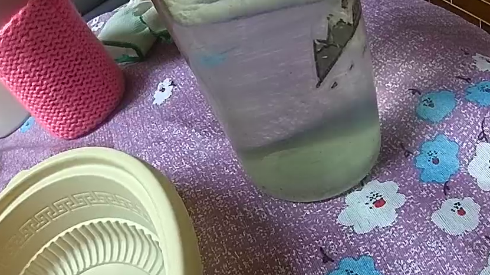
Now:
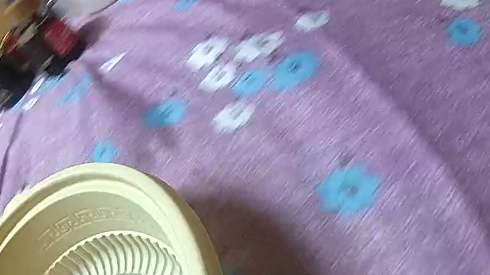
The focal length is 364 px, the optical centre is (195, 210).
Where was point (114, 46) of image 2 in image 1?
out of view
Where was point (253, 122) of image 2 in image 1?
out of view
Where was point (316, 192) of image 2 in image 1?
out of view
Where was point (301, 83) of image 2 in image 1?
out of view
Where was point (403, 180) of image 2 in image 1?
out of view
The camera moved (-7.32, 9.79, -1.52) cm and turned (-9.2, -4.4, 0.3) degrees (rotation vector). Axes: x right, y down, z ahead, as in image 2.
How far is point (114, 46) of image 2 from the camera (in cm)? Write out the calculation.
In image 1: out of view, so can't triangulate
Estimated depth ~ 28.7 cm
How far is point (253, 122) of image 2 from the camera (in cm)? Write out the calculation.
In image 1: out of view, so can't triangulate
Estimated depth ~ 16.8 cm
